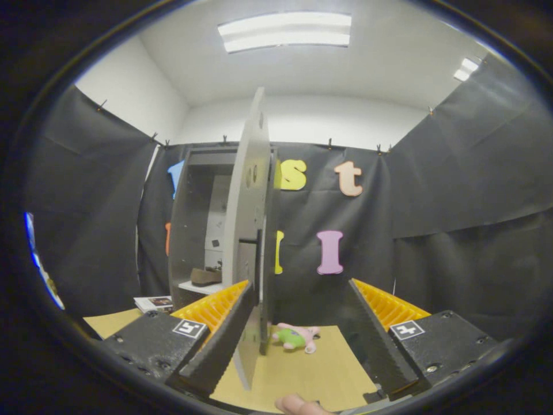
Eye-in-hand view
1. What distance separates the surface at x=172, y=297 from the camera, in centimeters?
Somewhere near 57.3 cm.
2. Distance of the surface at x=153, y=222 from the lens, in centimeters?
It's roughly 109.4 cm from the lens.
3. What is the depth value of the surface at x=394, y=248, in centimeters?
Its depth is about 93.2 cm.
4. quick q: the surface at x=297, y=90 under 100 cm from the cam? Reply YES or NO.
NO.
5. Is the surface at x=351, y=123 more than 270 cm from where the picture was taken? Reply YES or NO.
NO.
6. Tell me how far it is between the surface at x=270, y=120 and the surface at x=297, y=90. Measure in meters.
~0.641 m
